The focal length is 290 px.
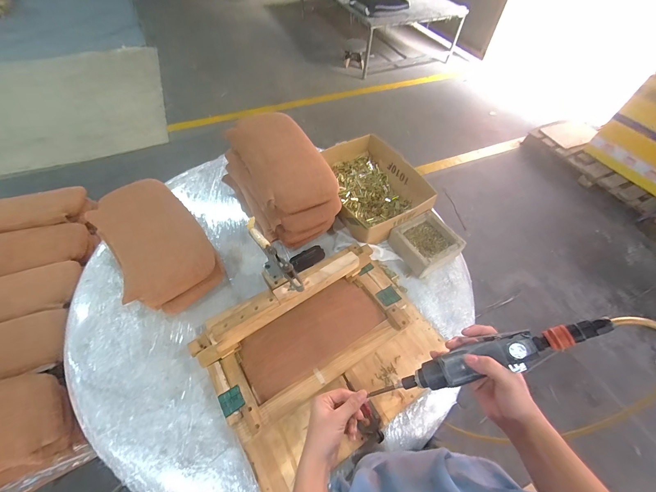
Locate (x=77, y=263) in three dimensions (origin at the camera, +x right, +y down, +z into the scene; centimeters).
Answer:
(-99.3, 6.9, 113.8)

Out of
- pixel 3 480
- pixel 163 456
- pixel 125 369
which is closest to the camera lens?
pixel 163 456

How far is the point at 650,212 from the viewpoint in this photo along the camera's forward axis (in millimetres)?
1916

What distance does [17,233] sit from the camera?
1178 mm

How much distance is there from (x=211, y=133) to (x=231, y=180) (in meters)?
1.219

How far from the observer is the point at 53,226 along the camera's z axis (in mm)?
1199

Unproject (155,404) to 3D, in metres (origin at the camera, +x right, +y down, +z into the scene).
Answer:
(-0.410, 0.376, 0.681)

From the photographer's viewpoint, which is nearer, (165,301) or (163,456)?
(163,456)

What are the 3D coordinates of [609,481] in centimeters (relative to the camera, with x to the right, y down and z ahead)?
(120.8, 101.1, 123.1)

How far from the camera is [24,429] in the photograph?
0.786 meters

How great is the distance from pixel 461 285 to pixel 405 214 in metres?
0.276

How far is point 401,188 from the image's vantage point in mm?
1077

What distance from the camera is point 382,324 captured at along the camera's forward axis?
745mm

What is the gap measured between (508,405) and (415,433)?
349mm

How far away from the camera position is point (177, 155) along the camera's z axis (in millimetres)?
2013

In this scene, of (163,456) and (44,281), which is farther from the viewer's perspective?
(44,281)

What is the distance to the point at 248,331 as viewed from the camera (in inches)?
26.75

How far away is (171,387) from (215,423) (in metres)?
0.146

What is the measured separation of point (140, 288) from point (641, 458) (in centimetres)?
204.6

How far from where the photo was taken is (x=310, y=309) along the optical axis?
0.708 m

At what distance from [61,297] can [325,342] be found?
1080 millimetres

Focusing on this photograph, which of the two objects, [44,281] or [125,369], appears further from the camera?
[44,281]

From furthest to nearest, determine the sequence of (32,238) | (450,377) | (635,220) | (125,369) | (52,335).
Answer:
(635,220), (32,238), (52,335), (125,369), (450,377)
